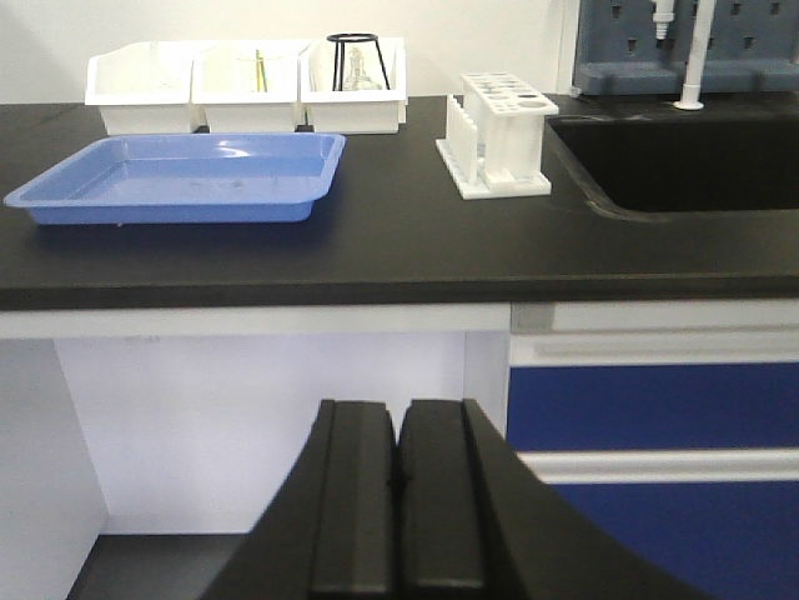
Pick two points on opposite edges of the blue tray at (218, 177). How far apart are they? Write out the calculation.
Actual size: about 33.1 cm
Edge pixels: (31, 180), (332, 176)
Apparent size = sqrt((332 - 31)^2 + (180 - 176)^2) = 301 px
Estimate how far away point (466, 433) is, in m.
0.111
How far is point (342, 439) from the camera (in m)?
0.105
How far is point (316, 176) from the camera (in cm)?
75.9
